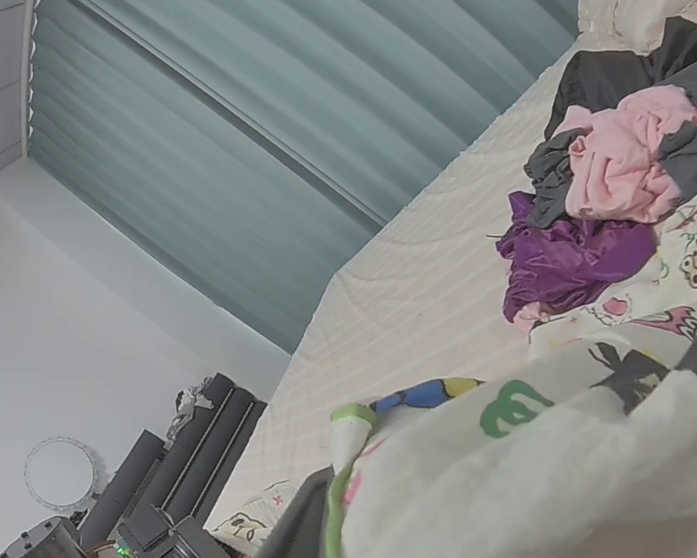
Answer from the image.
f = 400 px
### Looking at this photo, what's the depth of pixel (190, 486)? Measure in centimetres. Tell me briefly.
The z-distance from the camera to pixel (190, 486) is 234.6 cm.

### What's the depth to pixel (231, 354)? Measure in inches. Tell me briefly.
In this image, the depth of pixel (231, 354) is roughly 117.1 in.

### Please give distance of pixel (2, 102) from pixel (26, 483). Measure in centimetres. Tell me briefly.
The estimated distance from pixel (26, 483) to pixel (2, 102) is 260.5 cm.

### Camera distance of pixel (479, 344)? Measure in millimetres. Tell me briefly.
Pixel (479, 344) has a depth from the camera of 607 mm.

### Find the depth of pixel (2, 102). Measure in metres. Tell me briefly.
Measured from the camera, pixel (2, 102) is 2.124 m away.

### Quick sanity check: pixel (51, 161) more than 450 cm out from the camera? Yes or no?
No.

